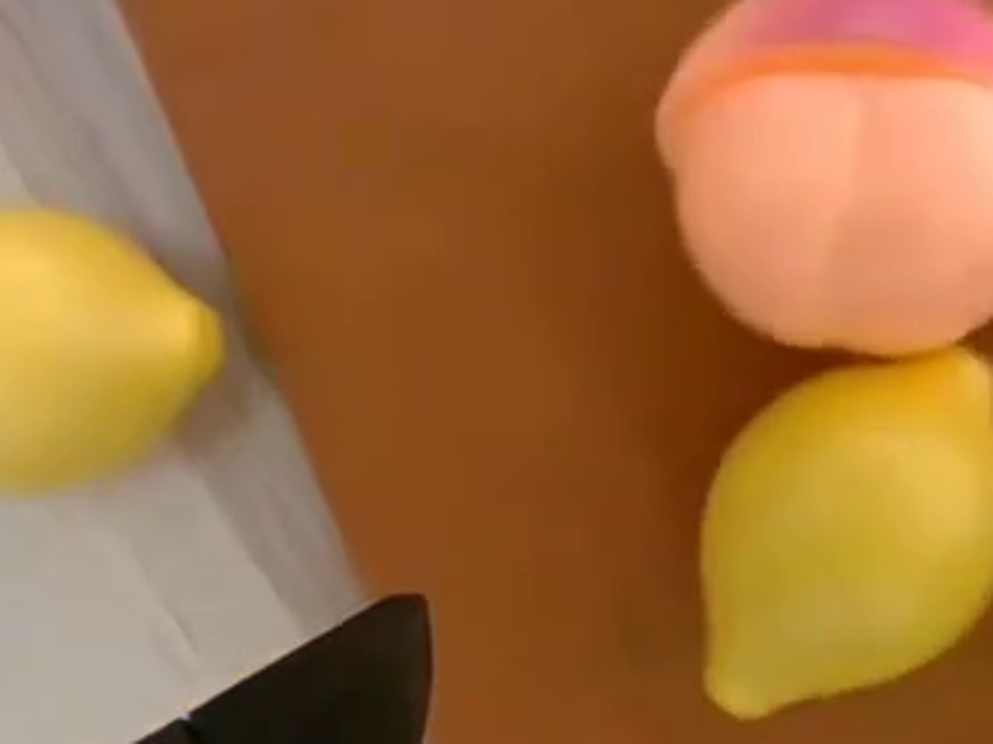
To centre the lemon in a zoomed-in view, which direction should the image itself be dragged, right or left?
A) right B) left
B) left
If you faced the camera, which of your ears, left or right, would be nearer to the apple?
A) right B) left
B) left
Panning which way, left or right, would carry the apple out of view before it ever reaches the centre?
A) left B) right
A) left
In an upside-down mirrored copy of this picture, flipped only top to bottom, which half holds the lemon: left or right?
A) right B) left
A) right
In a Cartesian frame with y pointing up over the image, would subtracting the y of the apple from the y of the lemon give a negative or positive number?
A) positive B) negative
B) negative
